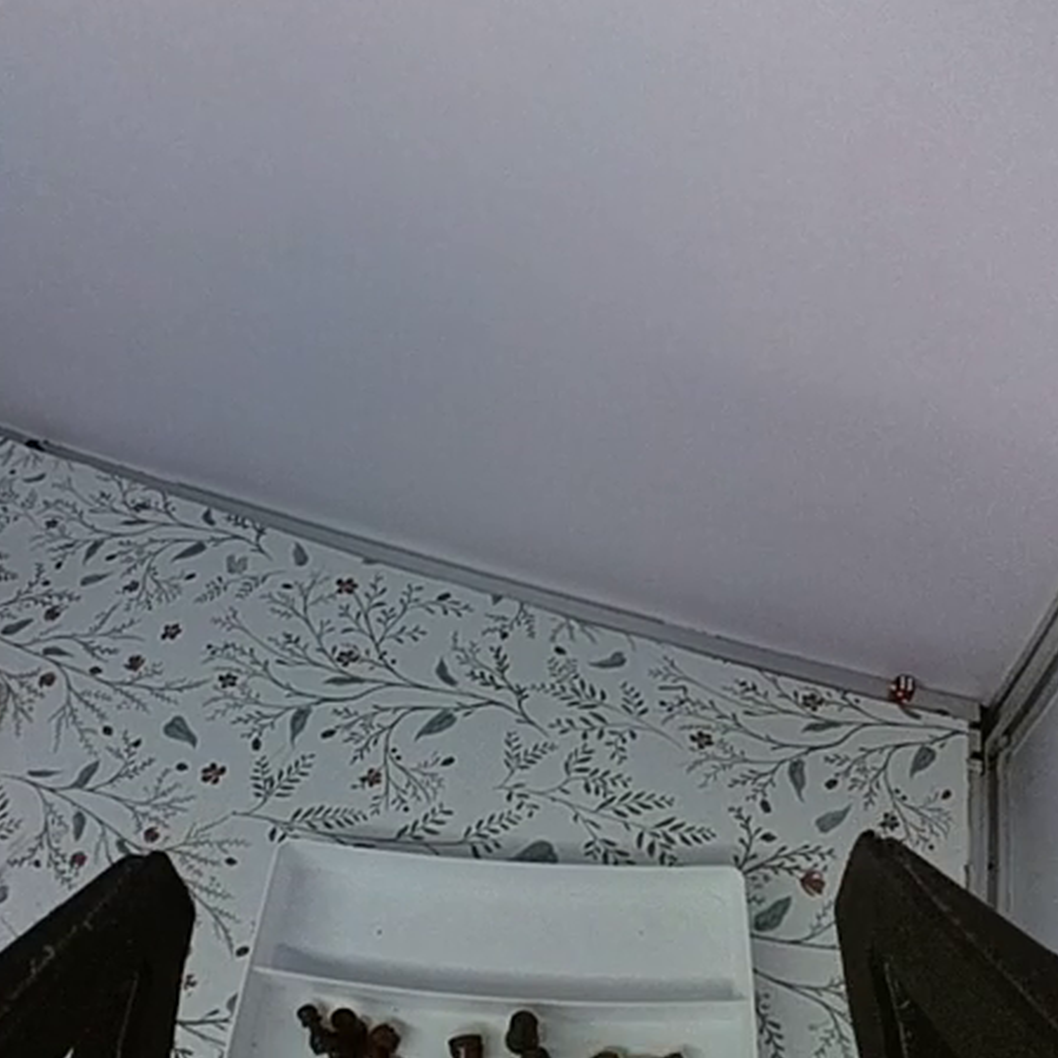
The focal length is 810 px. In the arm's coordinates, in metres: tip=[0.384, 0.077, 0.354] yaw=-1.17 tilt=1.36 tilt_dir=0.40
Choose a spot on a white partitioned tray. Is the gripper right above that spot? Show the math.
White partitioned tray: at (627, 957)
Going straight down, the gripper lands: below the image
Offset right in the image ~ 0.071 m
Offset up in the image ~ 0.112 m
Image right, in the arm's axes = (cos(yaw), sin(yaw)) = (cos(-1.17), sin(-1.17)) = (0.390, -0.921)
Image up, in the arm's axes = (-sin(yaw), cos(yaw)) = (0.921, 0.390)
Move = offset right * image right + offset up * image up = 0.071 * (0.390, -0.921) + 0.112 * (0.921, 0.390) = (0.131, -0.022) m
Target = tip + move = (0.384, 0.077) + (0.131, -0.022) = (0.515, 0.055) m
Distance to move = sqrt(0.131**2 + (-0.022)**2) = 0.133 m
Lined up (within 0.02 m)? 0.133 >= 0.02, so no
